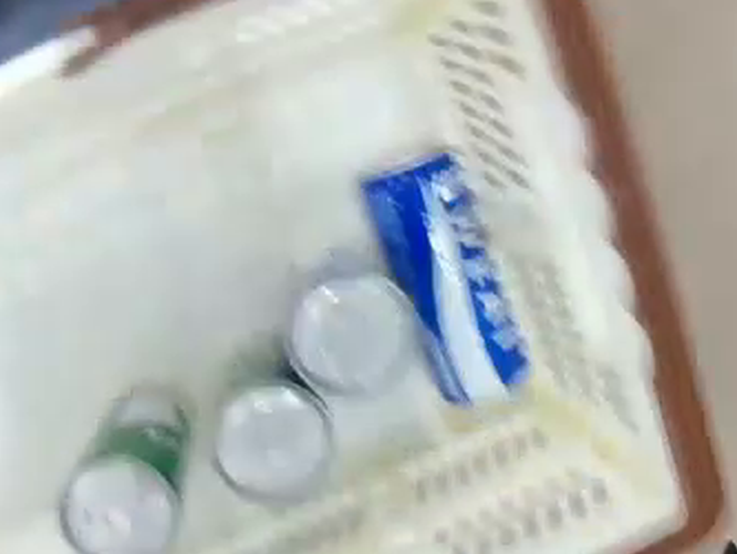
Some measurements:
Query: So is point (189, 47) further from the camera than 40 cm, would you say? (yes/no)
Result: No.
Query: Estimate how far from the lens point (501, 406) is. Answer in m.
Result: 0.454
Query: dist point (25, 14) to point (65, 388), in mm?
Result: 836
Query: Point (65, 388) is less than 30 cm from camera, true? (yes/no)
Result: No.
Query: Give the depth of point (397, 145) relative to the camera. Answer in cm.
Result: 43.6
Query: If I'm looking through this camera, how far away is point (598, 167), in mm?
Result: 250
